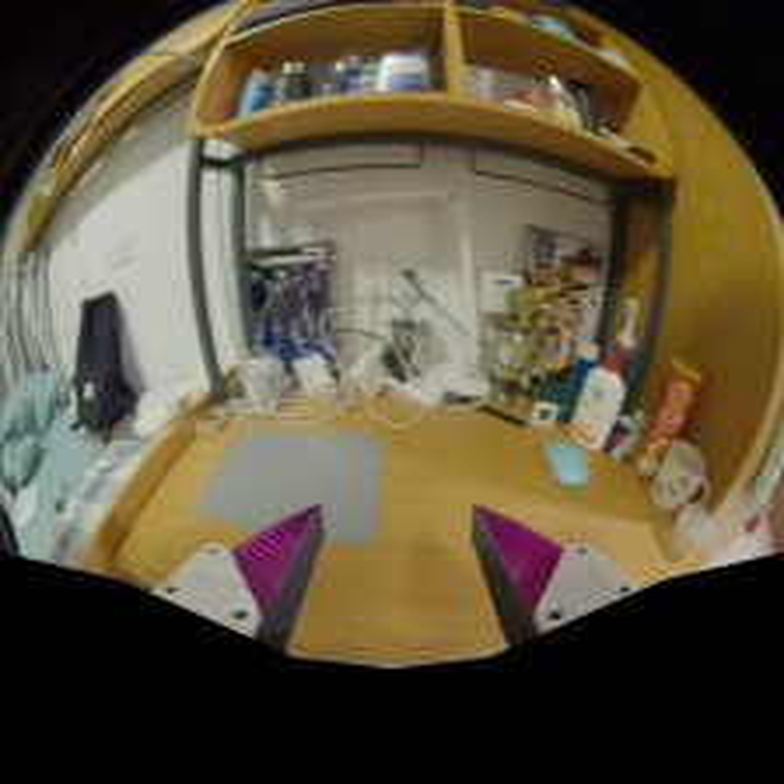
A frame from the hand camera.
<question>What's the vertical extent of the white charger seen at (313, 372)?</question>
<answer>It stands 66 millimeters high.</answer>
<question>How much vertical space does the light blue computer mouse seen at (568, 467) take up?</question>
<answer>It stands 30 millimeters high.</answer>
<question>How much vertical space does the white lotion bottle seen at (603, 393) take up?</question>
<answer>It stands 149 millimeters high.</answer>
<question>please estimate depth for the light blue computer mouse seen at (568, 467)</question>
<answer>Around 402 millimeters.</answer>
